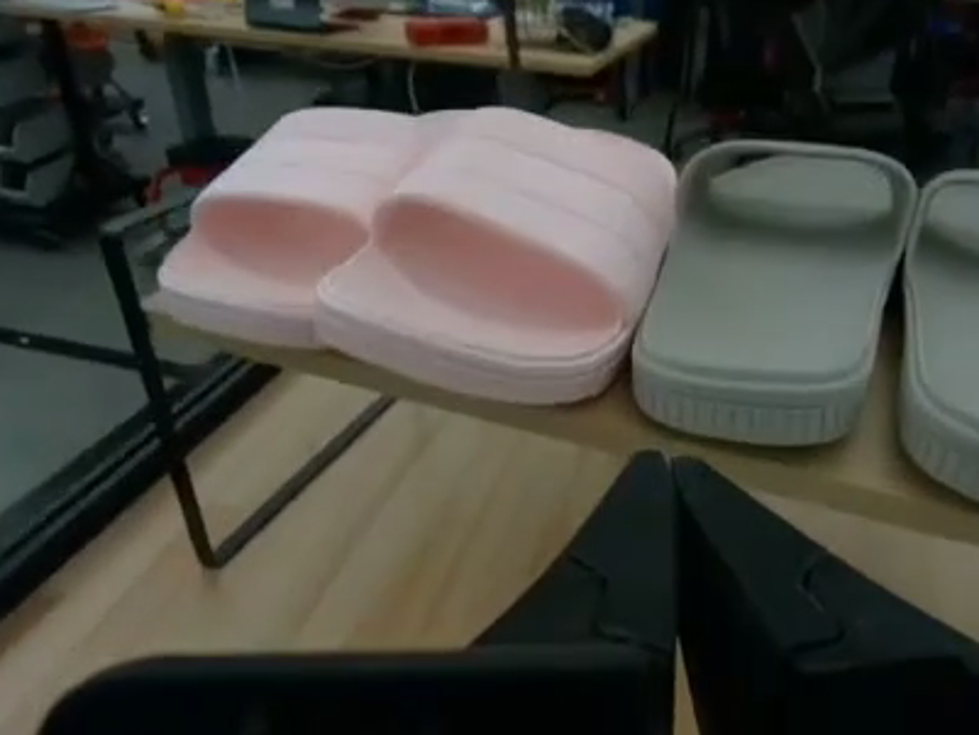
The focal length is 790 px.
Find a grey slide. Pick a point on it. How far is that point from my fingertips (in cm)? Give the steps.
Where the fingertips would meet: at (671, 499), depth ≈ 11.0 cm
Grey slide: at (758, 338), depth ≈ 26.1 cm
Forward = object depth − fingertip depth = 26.1 − 11.0 = 15.1 cm
Right of the fingertips ≈ 4.2 cm
Down from the fingertips ≈ -2.7 cm
Distance = √(forward² + right² + down²) = √(15.1² + 4.2² + (-2.7)²) = 15.9 cm
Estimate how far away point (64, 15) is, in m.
2.304
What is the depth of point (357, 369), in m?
0.284
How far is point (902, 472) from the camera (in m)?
0.248
